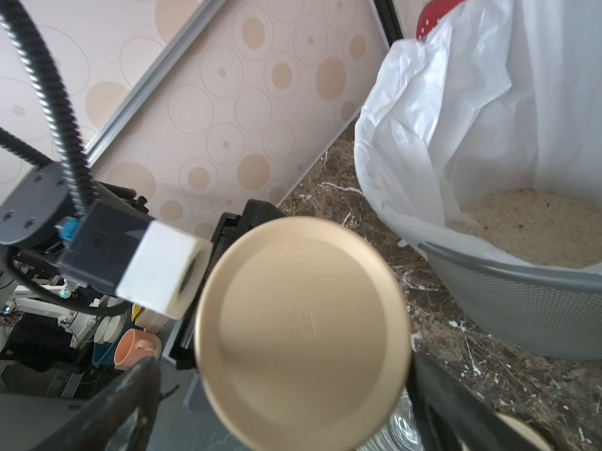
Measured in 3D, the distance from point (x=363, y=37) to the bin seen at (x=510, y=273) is 31.7in.
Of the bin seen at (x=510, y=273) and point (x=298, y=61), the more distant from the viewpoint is point (x=298, y=61).
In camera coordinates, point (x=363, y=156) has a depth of 9.1in.
